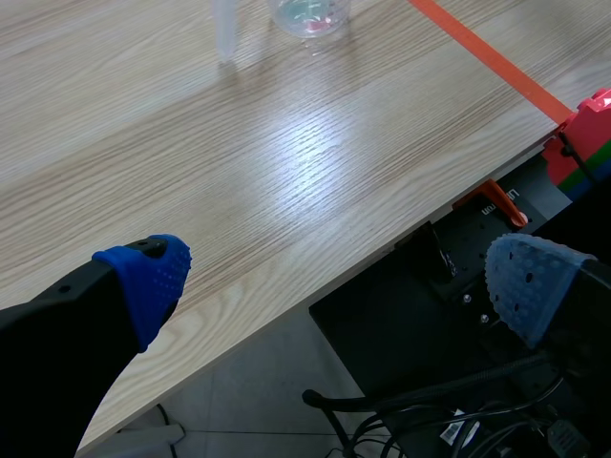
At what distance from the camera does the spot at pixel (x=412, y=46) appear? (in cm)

About 33.6 centimetres.

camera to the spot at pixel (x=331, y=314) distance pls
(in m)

About 0.484 metres.

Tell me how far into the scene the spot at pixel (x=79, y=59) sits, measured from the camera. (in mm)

About 341 millimetres.

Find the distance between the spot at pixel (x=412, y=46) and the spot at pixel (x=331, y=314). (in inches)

About 12.5 inches.

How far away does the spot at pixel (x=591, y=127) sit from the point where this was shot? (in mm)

About 275 millimetres.

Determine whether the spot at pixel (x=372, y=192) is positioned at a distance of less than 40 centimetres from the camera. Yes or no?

Yes.

